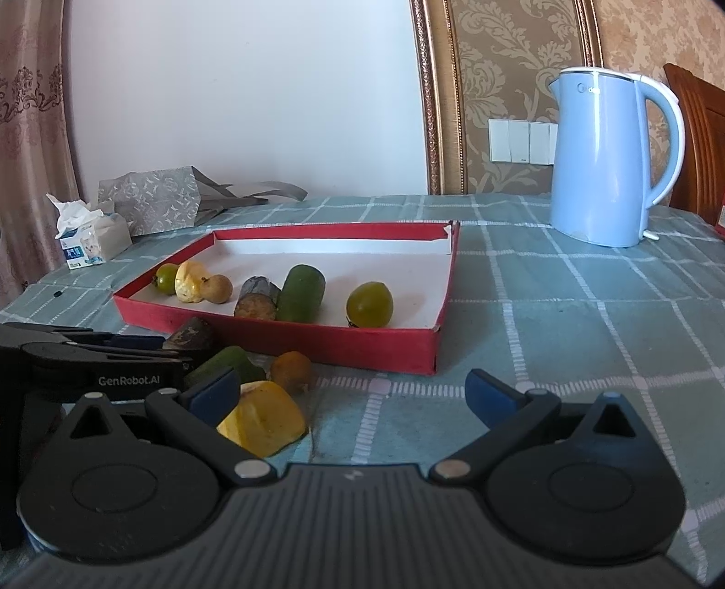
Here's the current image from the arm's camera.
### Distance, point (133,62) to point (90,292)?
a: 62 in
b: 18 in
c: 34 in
c

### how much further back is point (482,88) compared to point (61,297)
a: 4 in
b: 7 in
b

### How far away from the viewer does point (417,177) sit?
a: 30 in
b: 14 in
a

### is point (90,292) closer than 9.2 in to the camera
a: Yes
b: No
b

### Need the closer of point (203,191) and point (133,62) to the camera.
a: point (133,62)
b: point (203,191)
b

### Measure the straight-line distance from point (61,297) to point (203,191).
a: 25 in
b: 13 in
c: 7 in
b

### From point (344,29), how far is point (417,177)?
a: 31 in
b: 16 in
b

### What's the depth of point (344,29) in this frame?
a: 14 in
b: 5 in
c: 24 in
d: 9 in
c

